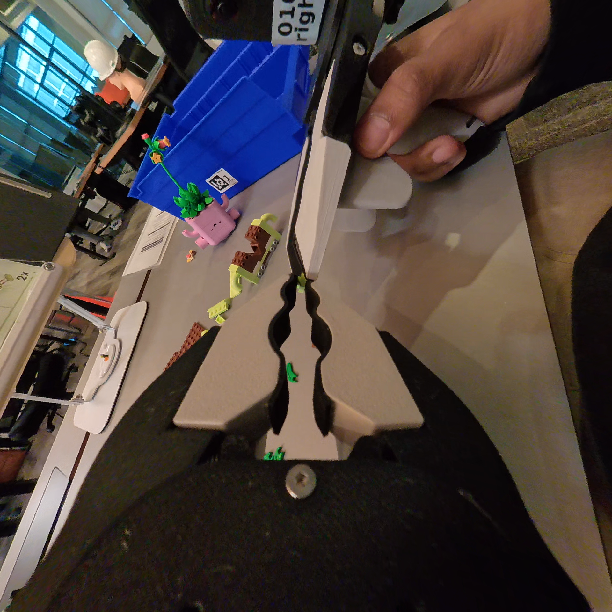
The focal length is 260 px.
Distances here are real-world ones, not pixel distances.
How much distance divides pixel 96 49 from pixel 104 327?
9.001 feet

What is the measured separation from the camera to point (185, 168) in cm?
35.9

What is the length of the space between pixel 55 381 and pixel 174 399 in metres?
2.247

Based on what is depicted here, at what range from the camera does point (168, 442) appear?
6.0cm

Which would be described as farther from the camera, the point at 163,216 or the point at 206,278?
the point at 163,216

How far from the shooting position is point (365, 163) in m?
0.134

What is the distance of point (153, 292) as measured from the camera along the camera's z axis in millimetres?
478

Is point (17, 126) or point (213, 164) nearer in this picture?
point (213, 164)

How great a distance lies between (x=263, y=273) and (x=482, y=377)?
0.740 ft

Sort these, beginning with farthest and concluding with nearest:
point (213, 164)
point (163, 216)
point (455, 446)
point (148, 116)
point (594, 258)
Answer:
point (148, 116)
point (163, 216)
point (213, 164)
point (594, 258)
point (455, 446)

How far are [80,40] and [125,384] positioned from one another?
7471 millimetres

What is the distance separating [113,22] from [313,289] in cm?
766.1

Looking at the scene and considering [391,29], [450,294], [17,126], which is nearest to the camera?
[450,294]

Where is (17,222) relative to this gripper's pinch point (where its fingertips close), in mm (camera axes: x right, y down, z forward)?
(-419, -107, 220)

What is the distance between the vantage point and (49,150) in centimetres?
456.4

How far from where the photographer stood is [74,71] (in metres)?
4.555

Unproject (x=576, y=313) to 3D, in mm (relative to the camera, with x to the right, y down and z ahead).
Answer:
(129, 4, 122)

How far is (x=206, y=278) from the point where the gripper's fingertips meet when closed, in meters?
0.264

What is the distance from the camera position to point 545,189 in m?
0.169

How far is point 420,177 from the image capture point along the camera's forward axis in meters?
0.174

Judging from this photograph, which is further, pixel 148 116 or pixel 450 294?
pixel 148 116

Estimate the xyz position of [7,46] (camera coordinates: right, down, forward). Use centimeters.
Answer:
(-486.2, -422.8, 418.2)

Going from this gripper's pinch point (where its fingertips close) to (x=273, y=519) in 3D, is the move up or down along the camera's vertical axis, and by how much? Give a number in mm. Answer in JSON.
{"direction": "down", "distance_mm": 52}

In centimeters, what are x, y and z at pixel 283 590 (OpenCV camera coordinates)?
(-0.3, 4.2, 3.8)

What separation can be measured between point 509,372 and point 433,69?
155mm

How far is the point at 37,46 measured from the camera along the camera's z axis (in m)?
4.350

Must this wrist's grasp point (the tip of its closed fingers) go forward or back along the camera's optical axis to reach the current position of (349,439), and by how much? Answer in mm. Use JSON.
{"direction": "back", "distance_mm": 81}
